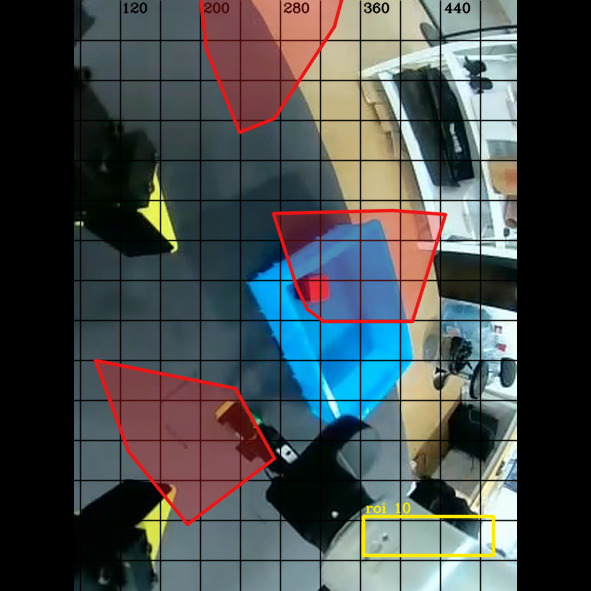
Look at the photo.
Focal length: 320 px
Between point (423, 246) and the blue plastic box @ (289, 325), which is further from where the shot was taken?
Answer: Looks like point (423, 246).
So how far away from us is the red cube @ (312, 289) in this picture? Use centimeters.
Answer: Approximately 36.2 centimetres.
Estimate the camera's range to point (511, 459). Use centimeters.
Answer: Roughly 202.5 centimetres.
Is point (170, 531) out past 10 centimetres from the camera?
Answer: yes
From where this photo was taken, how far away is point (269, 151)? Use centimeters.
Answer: Its depth is about 35.1 centimetres.
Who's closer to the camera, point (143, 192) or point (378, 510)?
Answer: Going with point (143, 192).
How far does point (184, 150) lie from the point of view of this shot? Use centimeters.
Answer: Its depth is about 28.9 centimetres.
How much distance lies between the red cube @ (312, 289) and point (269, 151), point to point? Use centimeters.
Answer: approx 17.5 centimetres
